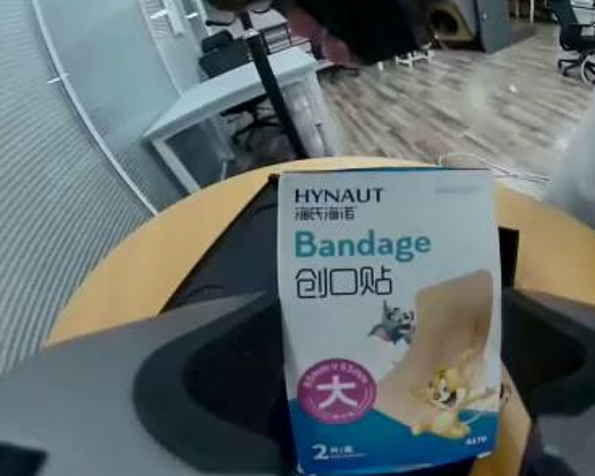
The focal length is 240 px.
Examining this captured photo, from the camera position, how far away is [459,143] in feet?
4.003

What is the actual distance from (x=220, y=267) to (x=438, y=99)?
7.242 feet

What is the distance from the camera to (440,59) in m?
2.145

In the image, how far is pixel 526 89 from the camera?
1158 mm

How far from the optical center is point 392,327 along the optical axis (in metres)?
0.077

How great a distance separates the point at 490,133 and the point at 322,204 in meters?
1.722

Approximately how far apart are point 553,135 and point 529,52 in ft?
6.430

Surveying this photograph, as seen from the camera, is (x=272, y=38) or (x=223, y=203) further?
(x=272, y=38)

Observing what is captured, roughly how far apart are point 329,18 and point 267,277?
175mm

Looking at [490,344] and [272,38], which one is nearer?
[490,344]

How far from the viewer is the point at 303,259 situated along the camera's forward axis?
0.278 ft

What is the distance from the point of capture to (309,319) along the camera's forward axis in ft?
0.276

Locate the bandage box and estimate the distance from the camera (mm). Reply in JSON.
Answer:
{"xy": [387, 314], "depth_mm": 77}

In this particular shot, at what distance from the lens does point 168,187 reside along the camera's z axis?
1463 millimetres

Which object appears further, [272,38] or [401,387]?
[272,38]

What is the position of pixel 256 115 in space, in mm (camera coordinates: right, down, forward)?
(-483, -1212, 2392)

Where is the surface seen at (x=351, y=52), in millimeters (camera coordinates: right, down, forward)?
(23, -101, 108)

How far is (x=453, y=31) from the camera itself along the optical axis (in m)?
0.075
